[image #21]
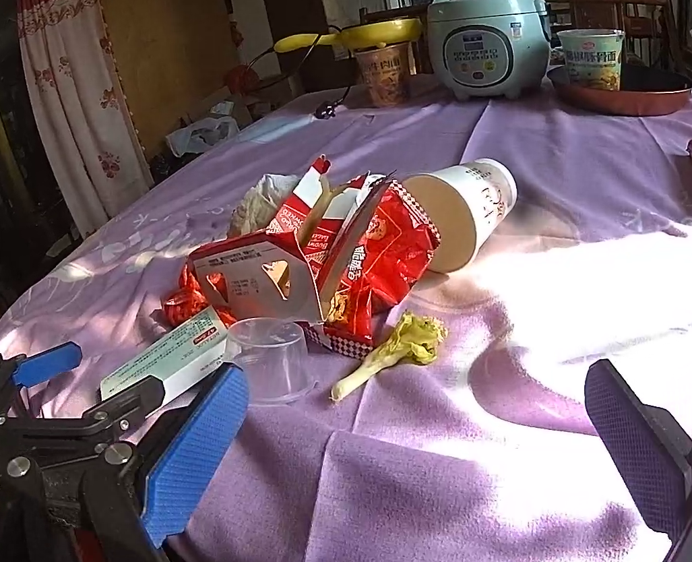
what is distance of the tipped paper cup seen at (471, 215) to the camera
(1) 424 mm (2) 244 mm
(2)
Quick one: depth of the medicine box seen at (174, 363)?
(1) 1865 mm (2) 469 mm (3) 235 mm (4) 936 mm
(3)
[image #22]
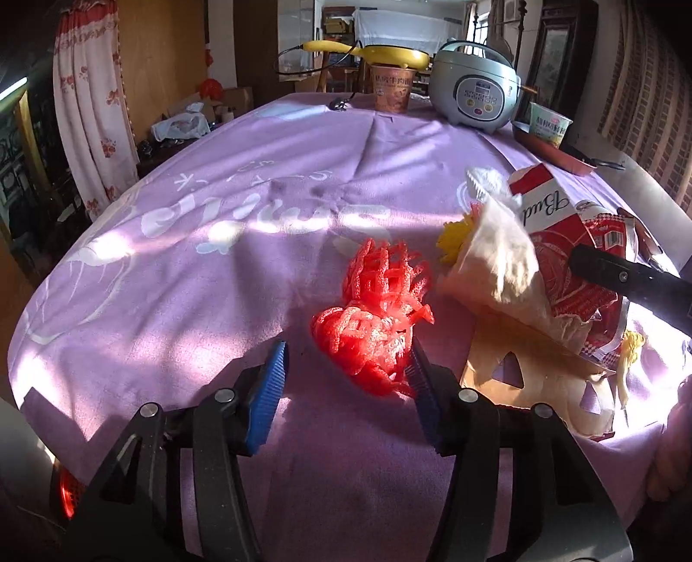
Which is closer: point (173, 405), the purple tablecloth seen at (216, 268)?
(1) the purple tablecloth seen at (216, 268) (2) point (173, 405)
(2)
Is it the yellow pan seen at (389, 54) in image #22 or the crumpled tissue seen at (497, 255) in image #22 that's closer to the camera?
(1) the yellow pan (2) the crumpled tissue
(2)
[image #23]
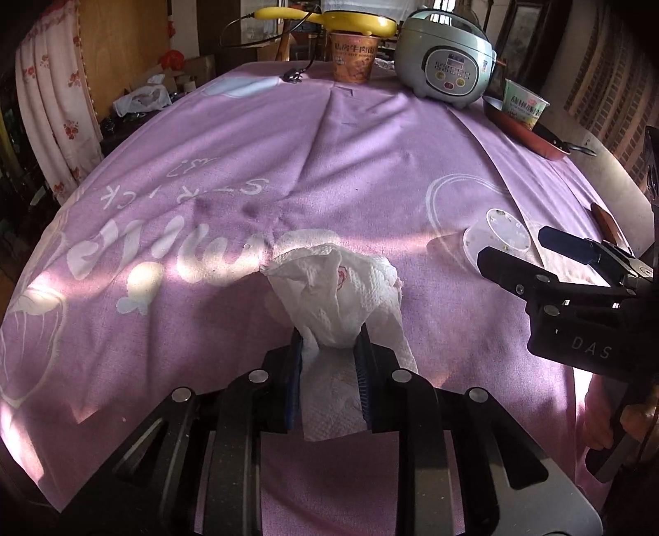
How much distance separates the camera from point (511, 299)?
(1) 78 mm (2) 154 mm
(2)
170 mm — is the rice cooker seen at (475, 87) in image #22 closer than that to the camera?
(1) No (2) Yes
(1)
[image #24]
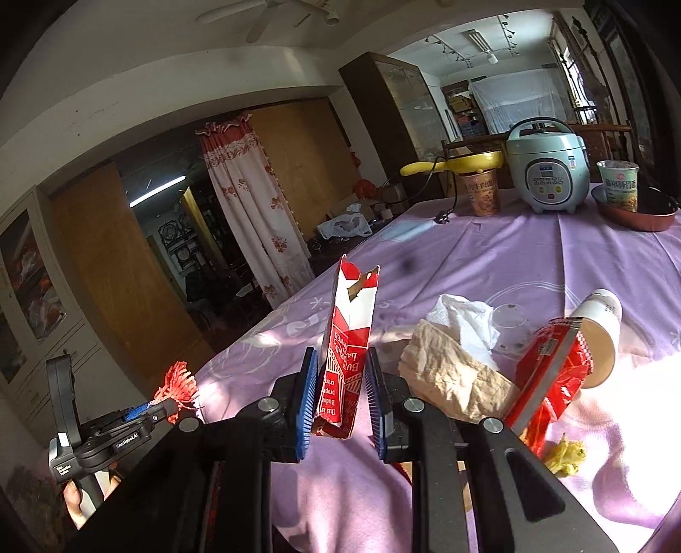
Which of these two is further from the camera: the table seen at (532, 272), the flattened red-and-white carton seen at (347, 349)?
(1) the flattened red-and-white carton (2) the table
(2)
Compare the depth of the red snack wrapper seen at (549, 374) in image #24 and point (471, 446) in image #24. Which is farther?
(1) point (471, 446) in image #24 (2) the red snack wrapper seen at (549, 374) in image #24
(2)
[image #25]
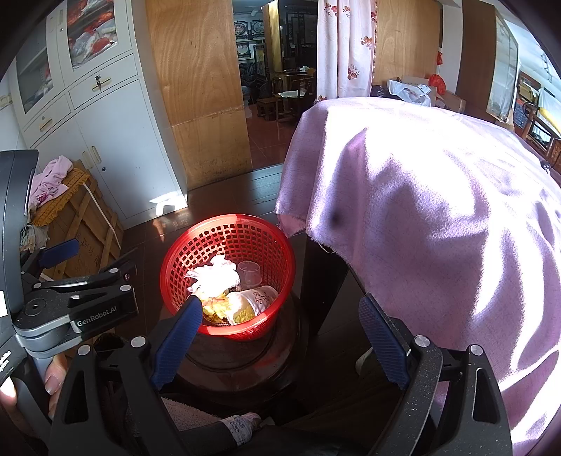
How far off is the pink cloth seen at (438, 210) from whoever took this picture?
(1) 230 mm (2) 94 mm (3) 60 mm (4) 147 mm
(2)
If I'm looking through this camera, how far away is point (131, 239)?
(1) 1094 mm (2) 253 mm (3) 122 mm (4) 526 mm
(1)
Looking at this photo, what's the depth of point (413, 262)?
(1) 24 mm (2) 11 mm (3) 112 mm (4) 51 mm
(3)
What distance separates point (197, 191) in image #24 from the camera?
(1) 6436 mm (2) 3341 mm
(2)
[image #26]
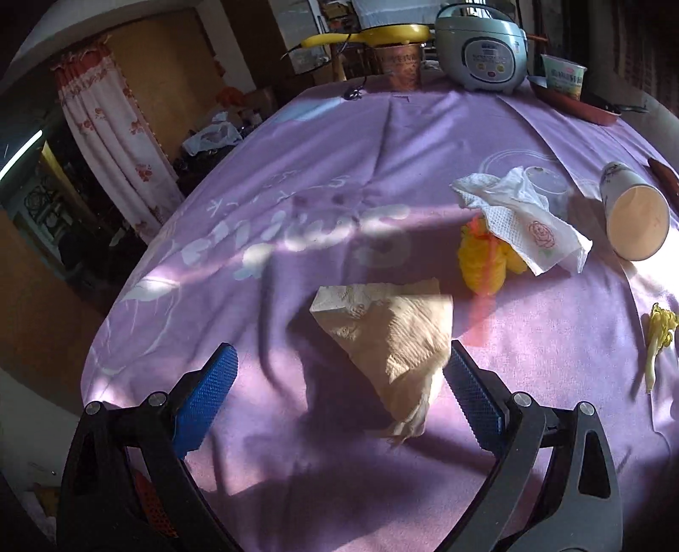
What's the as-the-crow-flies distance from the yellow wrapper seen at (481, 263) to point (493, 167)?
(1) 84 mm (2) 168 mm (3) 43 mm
(2)
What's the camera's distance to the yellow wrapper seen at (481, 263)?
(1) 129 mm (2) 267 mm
(1)
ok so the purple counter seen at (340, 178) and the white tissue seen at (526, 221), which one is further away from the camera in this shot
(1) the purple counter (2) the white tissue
(1)
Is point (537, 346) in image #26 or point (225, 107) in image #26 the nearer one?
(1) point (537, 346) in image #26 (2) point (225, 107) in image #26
(1)
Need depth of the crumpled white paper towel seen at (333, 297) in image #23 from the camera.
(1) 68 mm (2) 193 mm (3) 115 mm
(3)
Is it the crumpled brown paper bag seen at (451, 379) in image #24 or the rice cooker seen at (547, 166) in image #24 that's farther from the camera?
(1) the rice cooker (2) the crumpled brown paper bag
(1)
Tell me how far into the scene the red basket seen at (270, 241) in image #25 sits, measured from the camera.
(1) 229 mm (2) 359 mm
(2)
